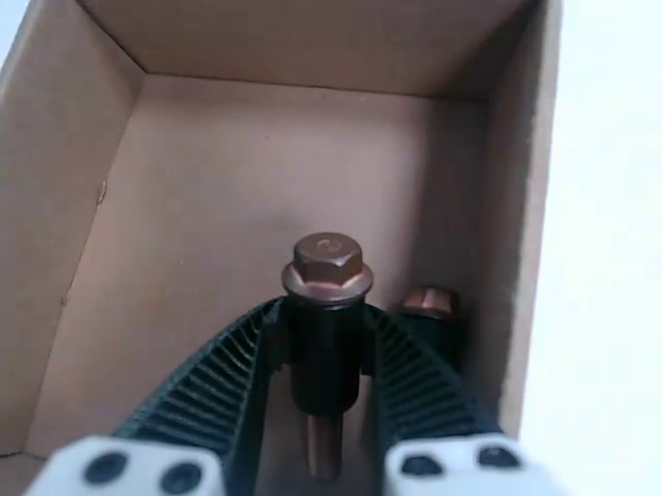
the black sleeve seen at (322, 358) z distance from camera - 0.120 m
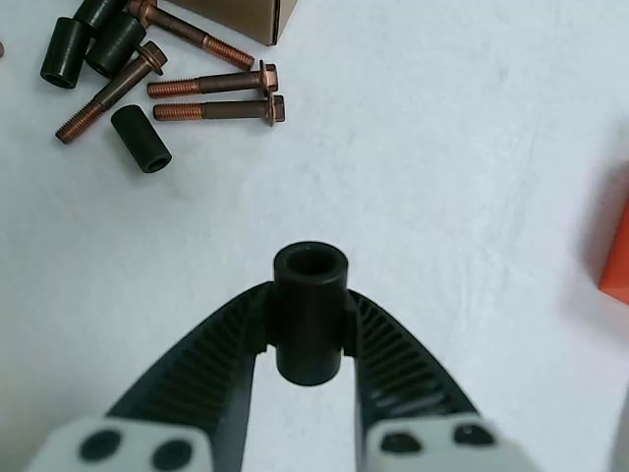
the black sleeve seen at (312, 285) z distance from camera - 0.119 m
